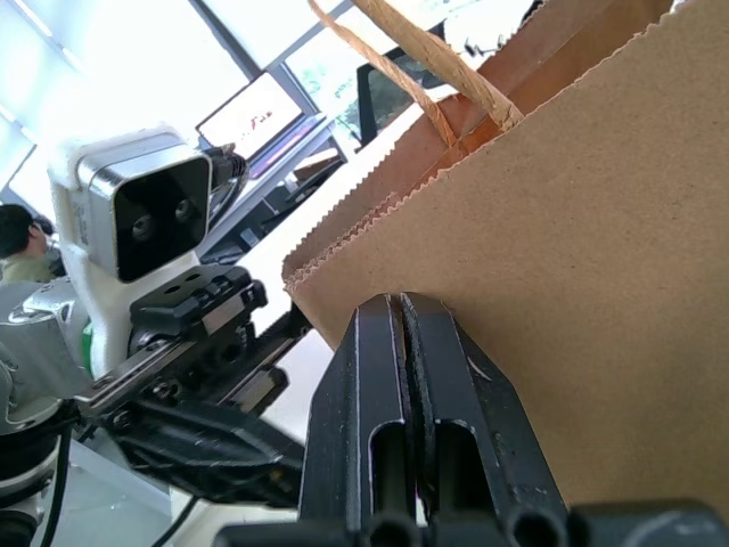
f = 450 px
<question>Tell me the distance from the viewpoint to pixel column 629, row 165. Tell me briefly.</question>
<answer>Pixel column 629, row 165 sits about 74 mm away.</answer>
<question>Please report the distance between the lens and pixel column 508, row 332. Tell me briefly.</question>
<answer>Close to 91 mm.</answer>
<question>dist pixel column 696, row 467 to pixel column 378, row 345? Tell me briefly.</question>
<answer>I'd say 67 mm.</answer>
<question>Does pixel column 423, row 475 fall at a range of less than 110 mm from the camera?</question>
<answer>Yes</answer>
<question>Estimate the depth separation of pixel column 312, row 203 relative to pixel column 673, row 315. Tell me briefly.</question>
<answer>Pixel column 312, row 203 is farther by 651 mm.</answer>
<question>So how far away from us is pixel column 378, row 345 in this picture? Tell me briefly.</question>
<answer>It's roughly 76 mm from the lens.</answer>
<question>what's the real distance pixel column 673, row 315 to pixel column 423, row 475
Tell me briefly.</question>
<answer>It's about 53 mm.</answer>
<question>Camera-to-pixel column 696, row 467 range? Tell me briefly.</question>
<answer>Estimated at 86 mm.</answer>
